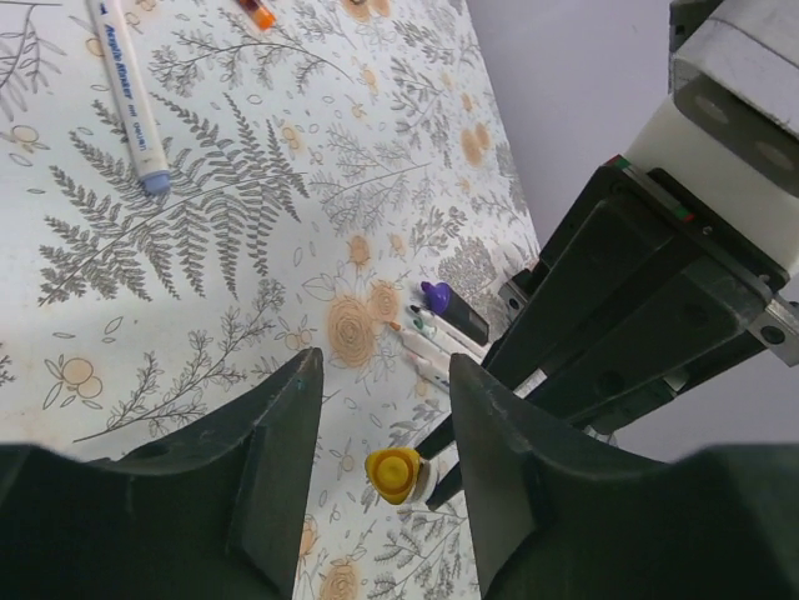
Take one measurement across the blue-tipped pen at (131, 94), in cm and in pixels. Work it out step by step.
Actual size ≈ 1.3 cm
Edges: (115, 99), (145, 91)
Size in the image = √((145 - 115)² + (99 - 91)²) = 31 px
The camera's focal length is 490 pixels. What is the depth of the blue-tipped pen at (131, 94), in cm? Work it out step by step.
Distance = focal length · actual size / size in the image = 490 · 1.3 / 31 = 20.5 cm
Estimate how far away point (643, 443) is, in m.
0.65
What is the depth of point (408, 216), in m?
0.38
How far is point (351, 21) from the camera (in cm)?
36.7
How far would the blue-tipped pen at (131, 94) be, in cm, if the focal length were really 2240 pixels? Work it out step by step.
Distance = focal length · actual size / size in the image = 2240 · 1.3 / 31 = 93.9 cm
